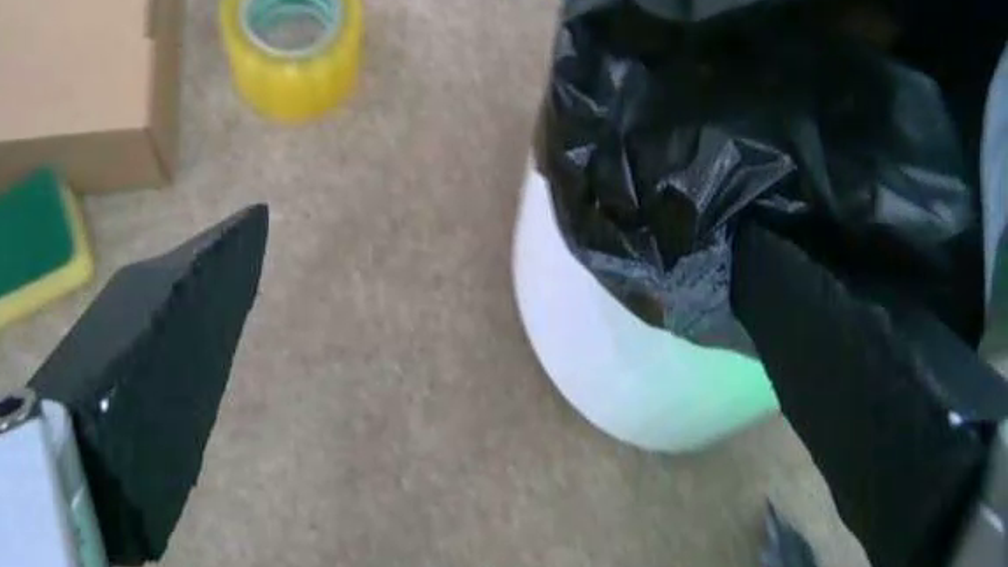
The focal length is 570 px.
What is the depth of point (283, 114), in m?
0.487
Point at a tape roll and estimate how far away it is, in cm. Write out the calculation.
Pixel: (292, 11)
Edge pixels: (222, 35), (362, 35)
Size in the image = 362 - 222 = 140 px
Real size ≈ 11.3 cm
Distance from the camera = focal length * real size / size in the image = 570 * 11.3 / 140 = 46.0 cm
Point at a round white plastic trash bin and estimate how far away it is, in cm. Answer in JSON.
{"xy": [659, 390], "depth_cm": 33.9}
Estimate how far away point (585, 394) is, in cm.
38.9
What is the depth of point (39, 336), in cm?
37.1
